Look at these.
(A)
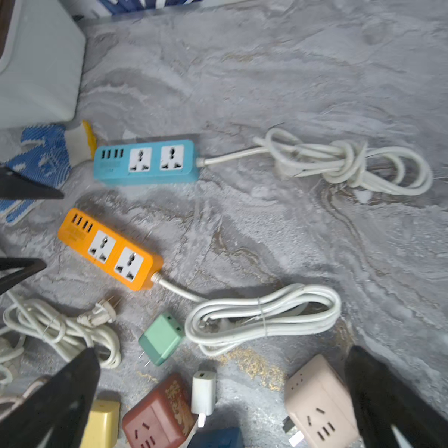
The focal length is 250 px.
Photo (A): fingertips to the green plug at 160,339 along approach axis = 158 millimetres
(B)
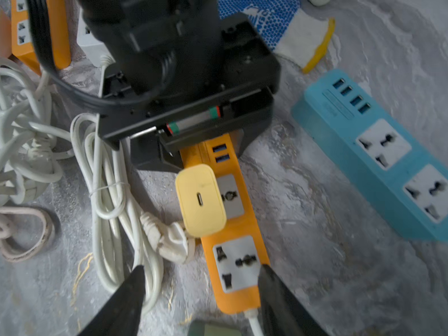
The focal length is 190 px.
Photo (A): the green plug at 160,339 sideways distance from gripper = 84 millimetres left
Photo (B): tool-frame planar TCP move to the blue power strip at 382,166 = 152 millimetres right, 16 millimetres up
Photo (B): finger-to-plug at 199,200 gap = 43 millimetres
